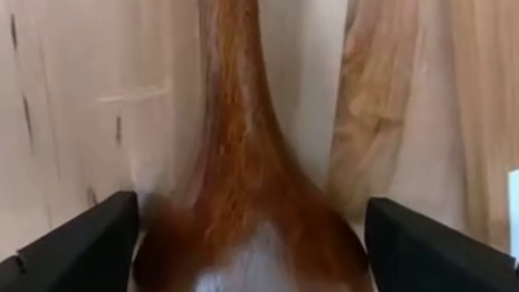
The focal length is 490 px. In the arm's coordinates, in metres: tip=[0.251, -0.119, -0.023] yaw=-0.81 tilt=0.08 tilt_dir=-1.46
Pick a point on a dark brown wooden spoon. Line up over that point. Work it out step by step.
Dark brown wooden spoon: pixel (241, 274)
Where the gripper would land: (251, 227)
Offset right in the image ≈ -0.006 m
Offset up in the image ≈ 0.004 m
Image right, in the arm's axes = (cos(yaw), sin(yaw)) = (cos(-0.81), sin(-0.81)) = (0.689, -0.724)
Image up, in the arm's axes = (-sin(yaw), cos(yaw)) = (0.724, 0.689)
Move = offset right × image right + offset up × image up = -0.006 × (0.689, -0.724) + 0.004 × (0.724, 0.689) = (-0.001, 0.007) m
Goal = tip + move = (0.251, -0.119) + (-0.001, 0.007) = (0.250, -0.112) m
Length of the move = √((-0.001)² + 0.007²) = 0.007 m
Lined up already (within 0.02 m)? 0.007 < 0.02, so yes
